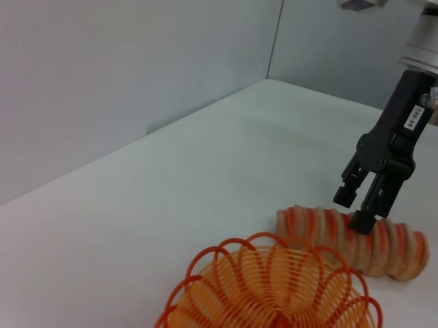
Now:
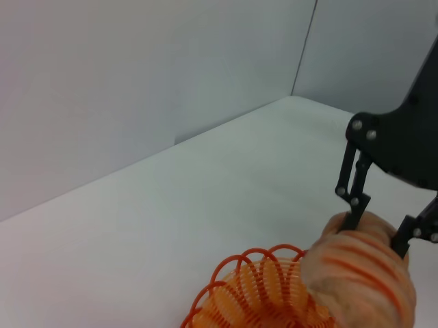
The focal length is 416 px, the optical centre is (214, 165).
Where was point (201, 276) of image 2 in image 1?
[178, 270]
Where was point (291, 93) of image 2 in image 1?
[266, 77]
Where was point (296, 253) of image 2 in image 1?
[275, 241]
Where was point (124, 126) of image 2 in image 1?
[90, 117]
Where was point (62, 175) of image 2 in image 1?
[26, 171]
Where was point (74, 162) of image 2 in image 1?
[38, 157]
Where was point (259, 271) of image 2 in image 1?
[237, 262]
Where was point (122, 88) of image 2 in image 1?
[86, 76]
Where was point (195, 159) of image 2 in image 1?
[169, 148]
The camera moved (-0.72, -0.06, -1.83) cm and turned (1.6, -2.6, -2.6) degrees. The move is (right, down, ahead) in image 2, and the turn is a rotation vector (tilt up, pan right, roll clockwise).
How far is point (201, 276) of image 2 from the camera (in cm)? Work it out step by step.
Same point in image 1: (178, 270)
Lens distortion: small
Without the rotation = (178, 270) rotated by (-1.6, 2.6, 2.6) degrees = (192, 281)
Parallax in x = 192 - 201 = -9 px, too small to triangulate
Depth by eye ≈ 37.6 cm
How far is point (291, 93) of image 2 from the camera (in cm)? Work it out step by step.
Same point in image 1: (266, 77)
Lens distortion: small
Without the rotation = (266, 77) rotated by (-1.6, 2.6, 2.6) degrees = (289, 91)
Parallax in x = 289 - 291 = -2 px, too small to triangulate
Depth by eye ≈ 90.1 cm
